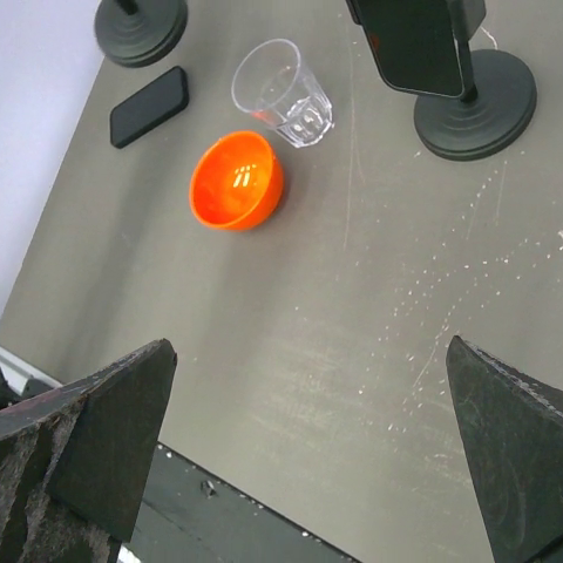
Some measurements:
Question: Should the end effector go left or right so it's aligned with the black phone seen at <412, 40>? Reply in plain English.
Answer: The black phone seen at <412, 40> is positioned to the gripper's right.

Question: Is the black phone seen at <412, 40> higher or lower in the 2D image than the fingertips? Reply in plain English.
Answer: In the 2D image, the black phone seen at <412, 40> appears higher than the fingertips.

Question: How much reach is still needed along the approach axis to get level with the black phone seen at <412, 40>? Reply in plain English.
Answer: Along the gripper's pointing direction, the black phone seen at <412, 40> lies ahead of the fingertips by 9.5 in.

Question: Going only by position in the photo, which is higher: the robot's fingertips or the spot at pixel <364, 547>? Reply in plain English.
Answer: The robot's fingertips are higher in the photo.

